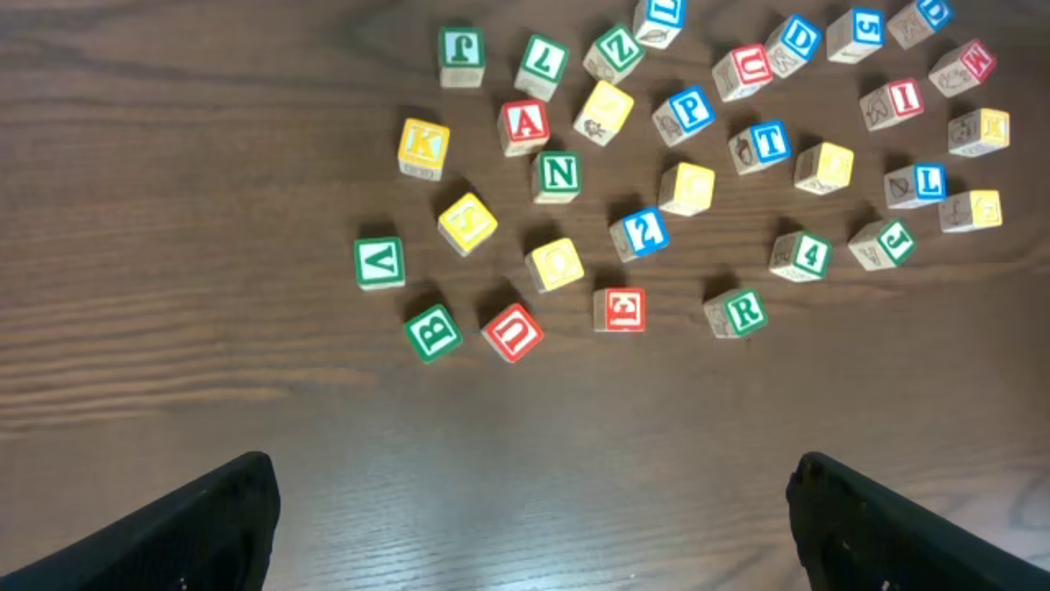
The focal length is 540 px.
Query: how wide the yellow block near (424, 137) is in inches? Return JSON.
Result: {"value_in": 1.2}
